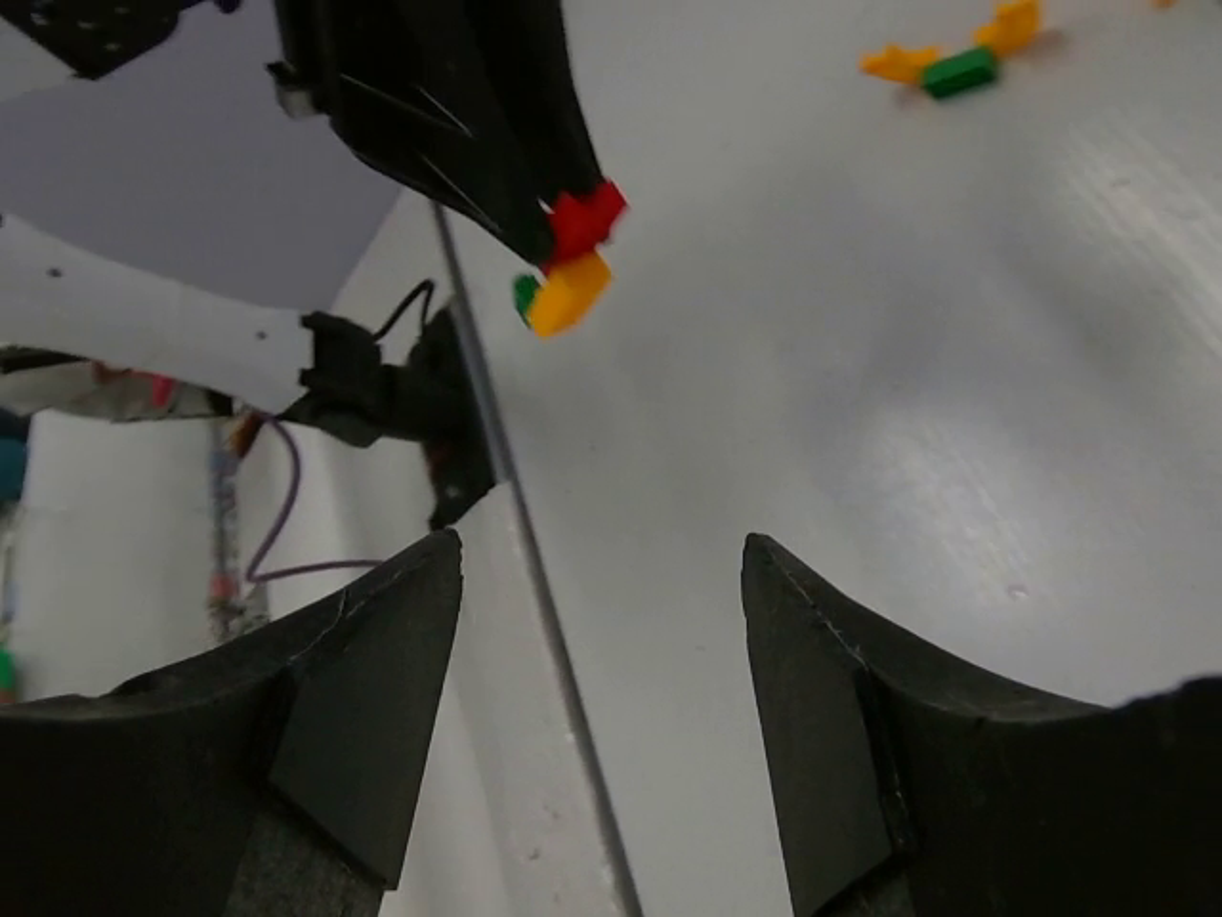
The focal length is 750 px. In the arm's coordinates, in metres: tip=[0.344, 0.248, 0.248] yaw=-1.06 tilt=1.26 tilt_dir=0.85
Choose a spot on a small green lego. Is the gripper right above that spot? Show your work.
Small green lego: pixel (974, 67)
Going straight down, the gripper lands at: (1027, 593)
Gap right in the picture ≈ 0.012 m (measured in the arm's xy plane; from this camera angle, the point appears left of the landing spot)
Gap up in the picture ≈ 0.234 m
Picture right, in the arm's axes = (cos(yaw), sin(yaw)) = (cos(-1.06), sin(-1.06)) = (0.489, -0.872)
Picture up, in the arm's axes = (-sin(yaw), cos(yaw)) = (0.872, 0.489)
Move = gap right · picture right + gap up · picture up = 0.012 · (0.489, -0.872) + 0.234 · (0.872, 0.489) = (0.210, 0.104) m
New position = tip + move = (0.344, 0.248) + (0.210, 0.104) = (0.554, 0.352) m
Length of the move = √(0.210² + 0.104²) = 0.234 m
Lined up (within 0.02 m)? 0.234 ≥ 0.02, so no
